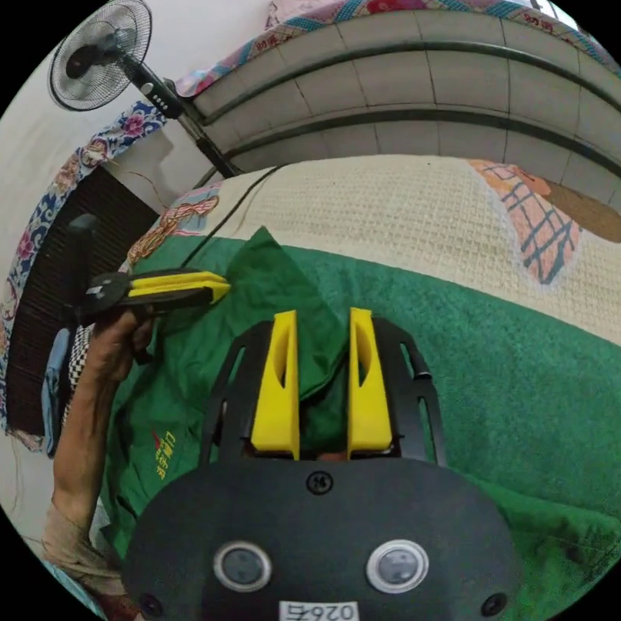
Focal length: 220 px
Which one is more distant from the lens: the spot at [502, 328] or the spot at [308, 282]?
The spot at [308, 282]
What is the depth value of the spot at [181, 225]?
0.538 m
Can you measure the spot at [232, 218] to the spot at [468, 244]?
0.402 m
Tell me the distance from the camera to the spot at [232, 218].
0.399 m
